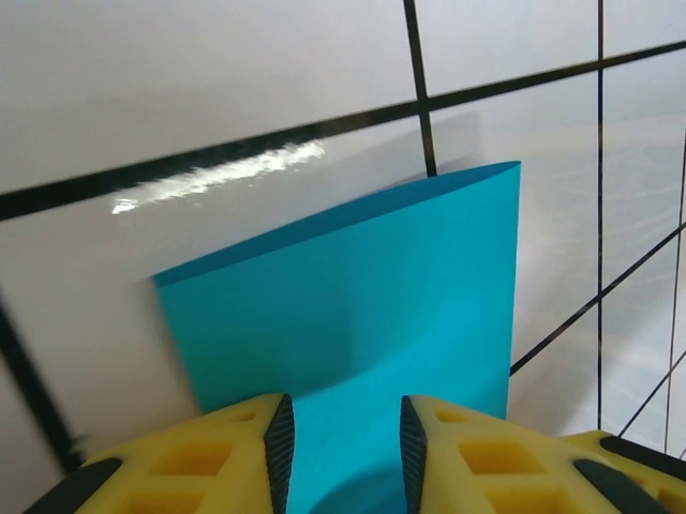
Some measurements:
Which way should you move, and how far in each direction, so you point directly at the teal paper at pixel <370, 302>?
right by 0.6 cm and up by 1.8 cm

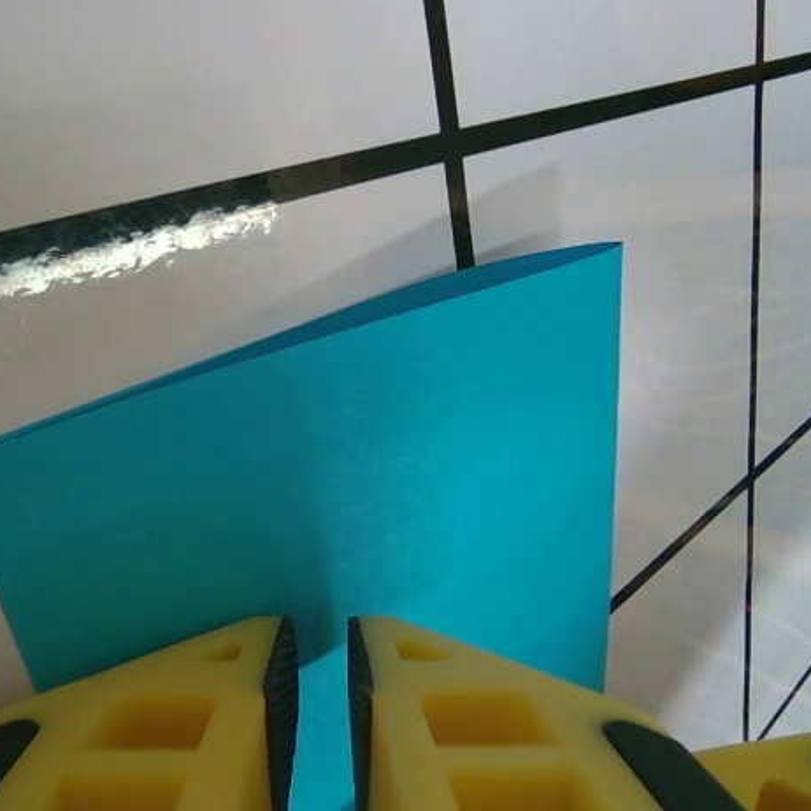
Which way should you move, and how far in each direction, so you point directly at the thin teal-blue paper sheet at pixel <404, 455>?
A. right by 1.1 cm and up by 2.3 cm
B. right by 1.1 cm and down by 2.3 cm
A.

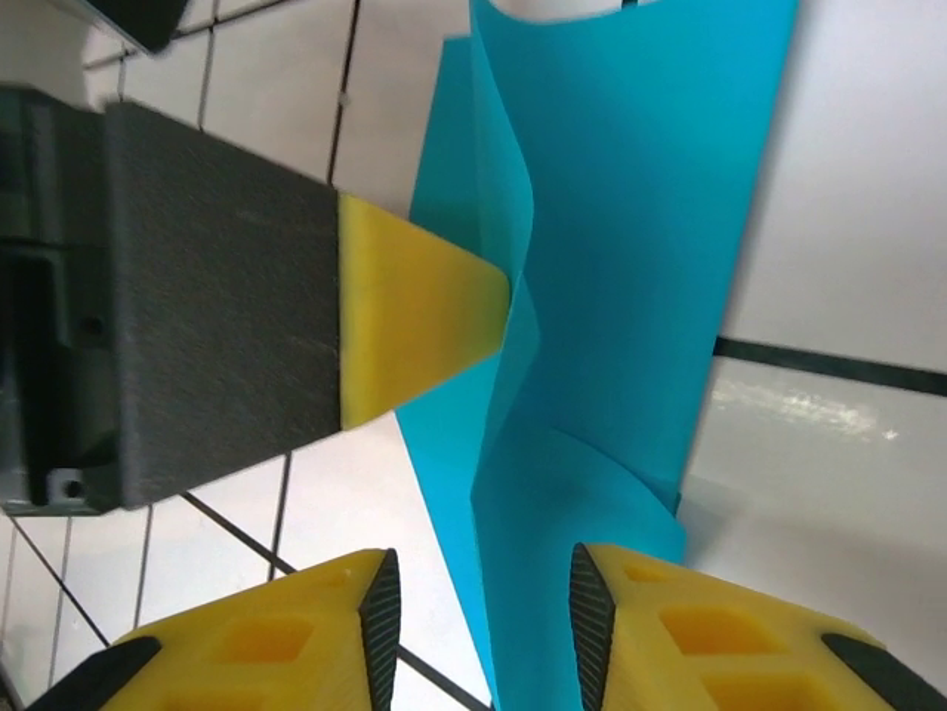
Which way should you move, and how far in each direction, so you point directly at the creased teal-blue paper sheet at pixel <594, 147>?
A. left by 2.5 cm and down by 5.7 cm
B. right by 2.5 cm and up by 5.7 cm
C. left by 2.5 cm and up by 5.7 cm
D. right by 2.5 cm and down by 5.7 cm
B.

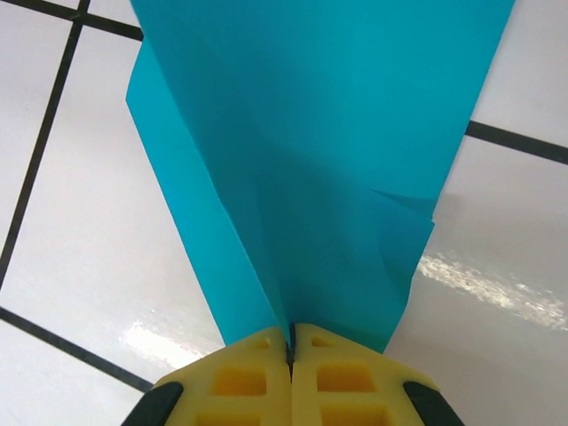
Which way should you move, and how far in each direction, so you point directly at the faint glare at pixel <539, 308>?
A. right by 6.1 cm and up by 1.4 cm
B. left by 6.1 cm and up by 1.4 cm
A.

